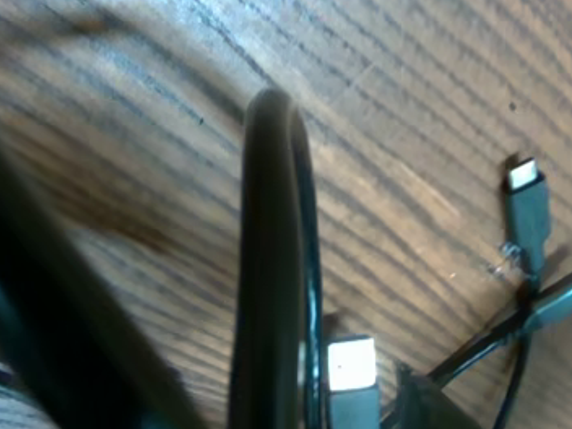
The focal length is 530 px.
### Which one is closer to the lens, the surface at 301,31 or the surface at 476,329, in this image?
the surface at 301,31

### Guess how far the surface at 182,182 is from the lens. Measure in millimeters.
roughly 110 millimeters

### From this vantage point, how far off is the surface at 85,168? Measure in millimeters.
roughly 101 millimeters

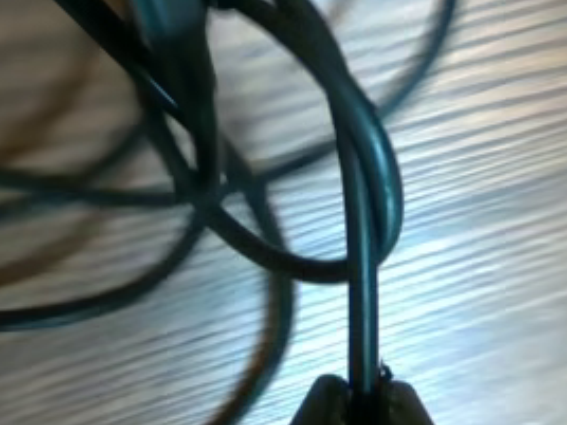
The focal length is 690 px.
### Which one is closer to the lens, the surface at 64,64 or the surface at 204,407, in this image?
the surface at 64,64

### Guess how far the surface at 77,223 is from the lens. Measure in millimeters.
roughly 167 millimeters

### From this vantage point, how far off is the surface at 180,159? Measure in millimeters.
roughly 164 millimeters

